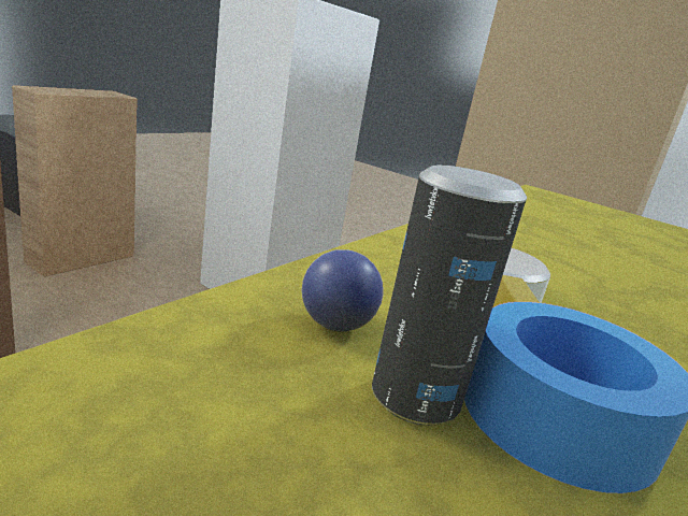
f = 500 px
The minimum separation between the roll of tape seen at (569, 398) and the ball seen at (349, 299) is 7 cm.
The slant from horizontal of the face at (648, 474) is 90°.
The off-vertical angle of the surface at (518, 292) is 89°.
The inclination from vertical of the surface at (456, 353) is 0°.
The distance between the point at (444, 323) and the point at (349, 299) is 9 cm.
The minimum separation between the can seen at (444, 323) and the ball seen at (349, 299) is 3 cm.
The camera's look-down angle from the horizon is 21°.
